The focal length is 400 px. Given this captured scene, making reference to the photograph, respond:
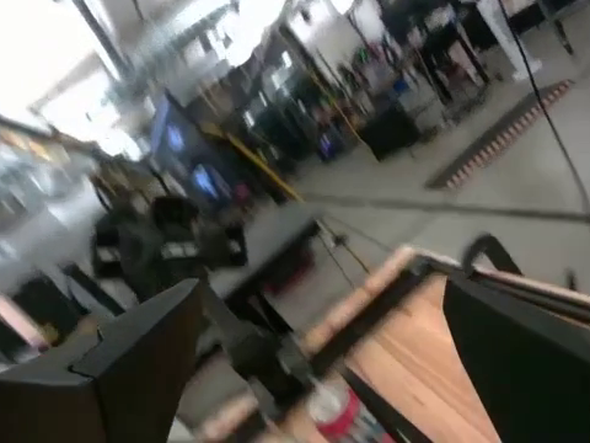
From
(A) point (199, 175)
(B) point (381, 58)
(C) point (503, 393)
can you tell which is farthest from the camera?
(B) point (381, 58)

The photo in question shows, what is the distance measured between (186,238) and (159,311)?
441 mm

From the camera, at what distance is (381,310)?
0.789 m

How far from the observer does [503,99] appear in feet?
13.217

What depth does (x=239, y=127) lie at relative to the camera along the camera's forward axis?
15.870 ft

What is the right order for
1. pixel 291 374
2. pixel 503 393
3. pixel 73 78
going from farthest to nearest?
pixel 73 78
pixel 291 374
pixel 503 393

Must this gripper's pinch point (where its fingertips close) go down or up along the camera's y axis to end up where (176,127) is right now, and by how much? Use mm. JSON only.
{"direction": "up", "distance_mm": 292}

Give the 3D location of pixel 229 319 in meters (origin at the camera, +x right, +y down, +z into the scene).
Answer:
(-0.122, 0.182, 0.741)

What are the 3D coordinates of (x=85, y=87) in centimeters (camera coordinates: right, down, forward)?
(-197.2, -125.6, 371.3)

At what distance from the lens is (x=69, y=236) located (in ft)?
13.703

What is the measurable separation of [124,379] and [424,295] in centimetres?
73.5

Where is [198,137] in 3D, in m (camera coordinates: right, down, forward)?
(-0.265, -0.232, 1.095)

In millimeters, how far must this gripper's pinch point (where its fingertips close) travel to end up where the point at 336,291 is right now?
2800

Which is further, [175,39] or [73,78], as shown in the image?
[175,39]

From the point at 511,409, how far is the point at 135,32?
4731 mm

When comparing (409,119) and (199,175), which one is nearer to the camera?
(199,175)

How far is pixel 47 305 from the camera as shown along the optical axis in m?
3.464

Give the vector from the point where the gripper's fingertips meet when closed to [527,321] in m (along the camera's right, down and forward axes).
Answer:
(0.036, 0.001, -0.031)

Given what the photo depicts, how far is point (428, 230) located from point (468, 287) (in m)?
2.946

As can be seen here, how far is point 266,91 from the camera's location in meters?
4.752

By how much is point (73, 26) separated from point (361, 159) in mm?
3422

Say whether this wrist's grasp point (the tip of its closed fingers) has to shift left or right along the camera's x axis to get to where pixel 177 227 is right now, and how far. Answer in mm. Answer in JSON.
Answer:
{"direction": "left", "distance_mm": 162}

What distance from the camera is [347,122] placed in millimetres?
4820

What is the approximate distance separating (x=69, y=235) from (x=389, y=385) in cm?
437.5

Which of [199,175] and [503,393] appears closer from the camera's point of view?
[503,393]

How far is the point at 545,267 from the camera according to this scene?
189.1 centimetres

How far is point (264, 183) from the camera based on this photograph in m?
1.421
